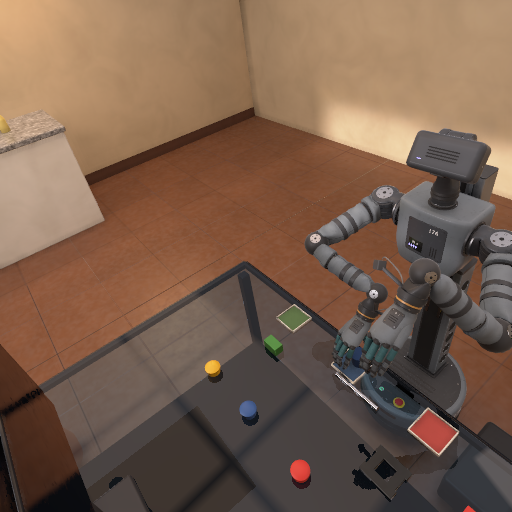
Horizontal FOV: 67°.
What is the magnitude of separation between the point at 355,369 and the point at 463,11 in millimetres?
2712

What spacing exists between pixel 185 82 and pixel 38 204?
2186 millimetres

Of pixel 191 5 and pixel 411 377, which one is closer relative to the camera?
pixel 411 377

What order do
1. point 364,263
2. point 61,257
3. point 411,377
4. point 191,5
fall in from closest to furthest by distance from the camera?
point 411,377, point 364,263, point 61,257, point 191,5

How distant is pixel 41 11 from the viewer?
129.06 inches

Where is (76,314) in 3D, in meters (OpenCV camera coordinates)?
(-1.246, 0.406, 2.655)

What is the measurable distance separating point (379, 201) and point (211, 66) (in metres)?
3.895

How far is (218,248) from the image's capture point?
3.012m

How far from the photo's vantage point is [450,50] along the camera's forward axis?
281.7cm

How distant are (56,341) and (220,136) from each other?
10.351ft

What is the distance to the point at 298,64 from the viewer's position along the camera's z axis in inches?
160.49

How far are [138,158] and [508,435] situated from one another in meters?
4.128

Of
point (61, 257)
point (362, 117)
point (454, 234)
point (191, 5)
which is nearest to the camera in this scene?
point (454, 234)

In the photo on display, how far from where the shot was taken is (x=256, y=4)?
413.8 cm

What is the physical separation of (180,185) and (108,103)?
3.713 feet

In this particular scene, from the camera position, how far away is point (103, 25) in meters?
3.602

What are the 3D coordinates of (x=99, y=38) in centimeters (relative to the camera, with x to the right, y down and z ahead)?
(-148.4, -206.3, 362.9)

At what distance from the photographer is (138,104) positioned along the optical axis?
4123 mm

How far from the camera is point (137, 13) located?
3732mm

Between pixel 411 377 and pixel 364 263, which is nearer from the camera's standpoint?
pixel 411 377

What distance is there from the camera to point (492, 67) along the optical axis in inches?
104.53

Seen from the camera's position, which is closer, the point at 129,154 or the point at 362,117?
the point at 362,117

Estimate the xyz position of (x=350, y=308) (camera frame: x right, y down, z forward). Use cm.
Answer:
(58.5, 32.5, 236.9)
